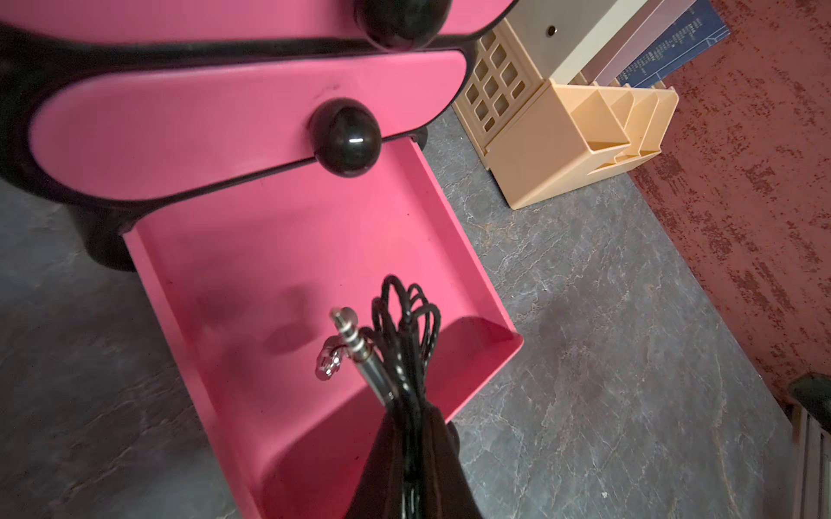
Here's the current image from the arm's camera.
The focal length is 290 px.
> will need to grip the drawer knob at (344,132), how wide is it
No need to be exact. Spell it out.
three centimetres
> Report the depth value at the drawer knob at (344,132). No need to be exact. Spell it out.
twelve centimetres
